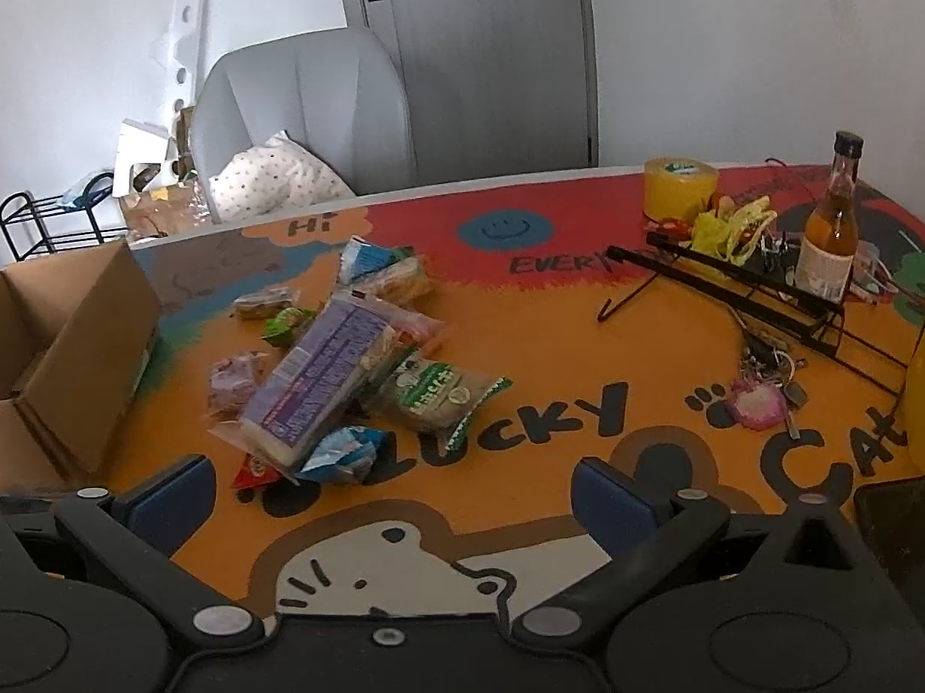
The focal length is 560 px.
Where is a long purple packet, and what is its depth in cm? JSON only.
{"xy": [316, 378], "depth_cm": 33.3}
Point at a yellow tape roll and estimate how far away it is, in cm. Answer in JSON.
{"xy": [678, 191], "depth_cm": 48.0}
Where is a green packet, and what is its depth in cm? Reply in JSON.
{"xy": [437, 393], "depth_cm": 34.5}
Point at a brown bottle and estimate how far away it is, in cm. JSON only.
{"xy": [831, 220], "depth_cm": 33.9}
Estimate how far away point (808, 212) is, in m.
0.493
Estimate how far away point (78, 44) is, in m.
1.778
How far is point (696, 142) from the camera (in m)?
1.174
